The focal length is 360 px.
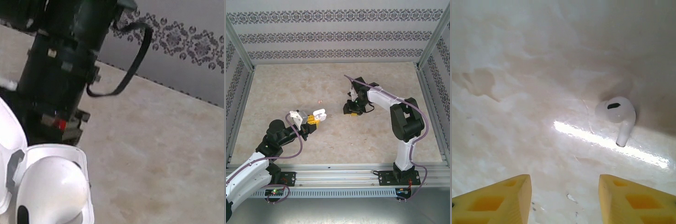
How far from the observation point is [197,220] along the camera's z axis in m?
0.432

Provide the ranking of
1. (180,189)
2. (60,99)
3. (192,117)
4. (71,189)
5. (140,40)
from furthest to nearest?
(140,40) → (192,117) → (180,189) → (60,99) → (71,189)

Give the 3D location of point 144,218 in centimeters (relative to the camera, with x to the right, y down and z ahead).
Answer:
(3.5, 11.9, 41.3)

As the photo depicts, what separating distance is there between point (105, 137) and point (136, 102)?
143 millimetres

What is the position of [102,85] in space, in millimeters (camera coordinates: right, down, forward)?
(-20, -49, 685)

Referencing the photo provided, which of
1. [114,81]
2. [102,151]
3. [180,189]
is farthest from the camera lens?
[114,81]

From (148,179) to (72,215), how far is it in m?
0.410

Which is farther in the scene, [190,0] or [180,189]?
[190,0]

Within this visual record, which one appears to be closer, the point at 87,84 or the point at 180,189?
the point at 87,84

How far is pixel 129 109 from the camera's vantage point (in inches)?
24.68

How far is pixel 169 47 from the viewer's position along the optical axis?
78.6 centimetres

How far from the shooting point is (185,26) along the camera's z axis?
2.486 feet

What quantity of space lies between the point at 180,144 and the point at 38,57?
0.333 m

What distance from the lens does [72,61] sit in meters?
0.289

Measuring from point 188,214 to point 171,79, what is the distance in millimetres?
419

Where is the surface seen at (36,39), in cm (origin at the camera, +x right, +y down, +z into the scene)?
(-6.4, -6.1, 30.0)

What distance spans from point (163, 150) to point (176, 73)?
0.975ft

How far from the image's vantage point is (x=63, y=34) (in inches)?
11.18

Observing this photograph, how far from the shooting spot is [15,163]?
0.089m

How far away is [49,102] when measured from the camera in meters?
0.291

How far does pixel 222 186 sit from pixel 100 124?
187 mm

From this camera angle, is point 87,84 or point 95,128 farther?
point 95,128

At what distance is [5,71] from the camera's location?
64.9cm
